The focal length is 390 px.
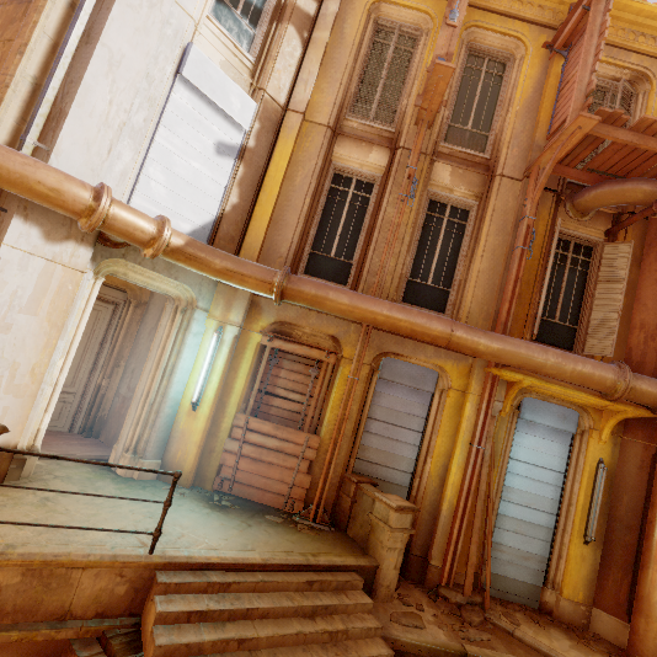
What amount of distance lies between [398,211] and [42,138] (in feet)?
19.7

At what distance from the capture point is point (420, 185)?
8501 mm

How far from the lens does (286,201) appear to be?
842 centimetres

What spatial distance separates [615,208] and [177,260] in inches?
363

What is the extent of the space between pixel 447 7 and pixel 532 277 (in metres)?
6.07

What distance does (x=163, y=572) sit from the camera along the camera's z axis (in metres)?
4.73

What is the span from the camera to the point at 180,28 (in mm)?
6755

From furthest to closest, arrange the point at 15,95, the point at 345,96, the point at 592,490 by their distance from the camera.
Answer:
the point at 345,96
the point at 592,490
the point at 15,95

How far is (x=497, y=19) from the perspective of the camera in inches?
356

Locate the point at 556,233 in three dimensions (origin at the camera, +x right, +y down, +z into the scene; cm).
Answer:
(477, -199, 810)

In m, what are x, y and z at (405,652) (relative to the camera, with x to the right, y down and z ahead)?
(1.07, 4.47, 5.38)

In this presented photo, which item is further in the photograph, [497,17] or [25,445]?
[497,17]

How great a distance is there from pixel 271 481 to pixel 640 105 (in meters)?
11.6

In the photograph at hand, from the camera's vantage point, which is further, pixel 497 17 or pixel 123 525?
pixel 497 17

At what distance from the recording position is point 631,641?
6.43m

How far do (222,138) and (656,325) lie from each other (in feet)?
30.8

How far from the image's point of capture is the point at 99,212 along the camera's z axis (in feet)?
17.7

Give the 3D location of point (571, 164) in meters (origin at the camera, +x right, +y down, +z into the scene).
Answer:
(5.06, -3.41, 8.07)

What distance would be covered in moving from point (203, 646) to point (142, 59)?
316 inches

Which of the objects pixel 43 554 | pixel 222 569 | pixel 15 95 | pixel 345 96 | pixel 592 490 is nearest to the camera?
pixel 43 554

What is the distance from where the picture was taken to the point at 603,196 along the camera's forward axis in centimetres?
777

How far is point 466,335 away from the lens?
6856 millimetres

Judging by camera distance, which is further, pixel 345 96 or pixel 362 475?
pixel 345 96
